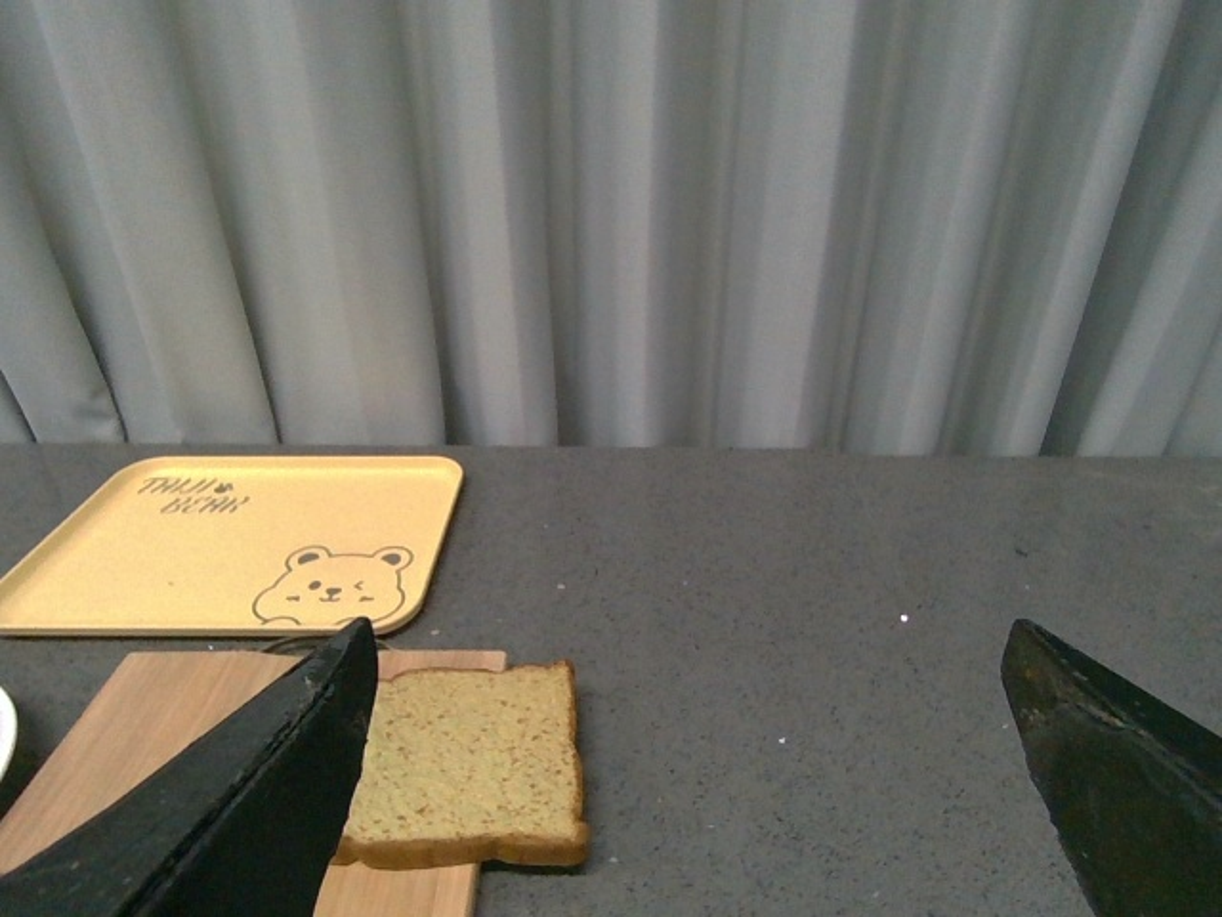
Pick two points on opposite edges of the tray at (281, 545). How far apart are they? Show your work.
Physical span ≈ 31.2 cm
Edges: (37, 546), (440, 546)
Apparent span = 440 - 37 = 403 px
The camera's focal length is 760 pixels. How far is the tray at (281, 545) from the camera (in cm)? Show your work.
Distance = focal length × physical span / apparent span = 760 × 31.2 / 403 = 58.8 cm
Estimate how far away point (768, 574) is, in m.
0.568
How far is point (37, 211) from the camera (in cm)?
64.5
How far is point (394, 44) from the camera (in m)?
0.585
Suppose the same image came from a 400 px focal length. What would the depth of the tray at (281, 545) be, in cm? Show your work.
Distance = focal length × physical span / apparent span = 400 × 31.2 / 403 = 31.0 cm
